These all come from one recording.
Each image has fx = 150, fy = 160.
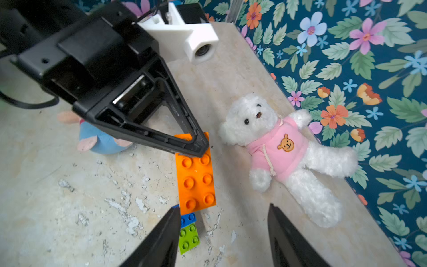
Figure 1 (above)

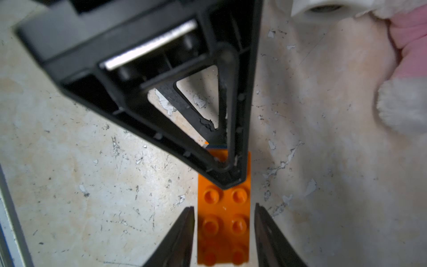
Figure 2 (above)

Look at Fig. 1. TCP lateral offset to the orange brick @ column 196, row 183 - left by 21 mm
